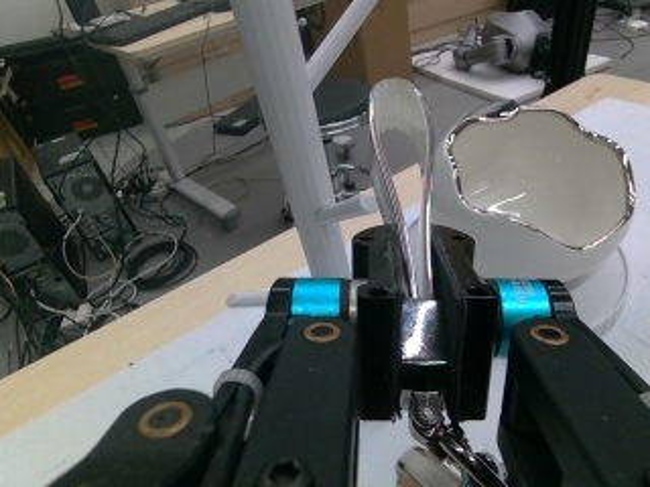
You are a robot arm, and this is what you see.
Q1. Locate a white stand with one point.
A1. (285,132)

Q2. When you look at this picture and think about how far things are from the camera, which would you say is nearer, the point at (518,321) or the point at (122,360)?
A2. The point at (518,321).

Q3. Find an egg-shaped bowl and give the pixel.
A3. (545,193)

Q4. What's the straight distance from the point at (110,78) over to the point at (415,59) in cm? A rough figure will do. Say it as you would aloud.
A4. One hundred sixty-seven centimetres.

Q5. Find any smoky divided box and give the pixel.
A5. No smoky divided box in this image.

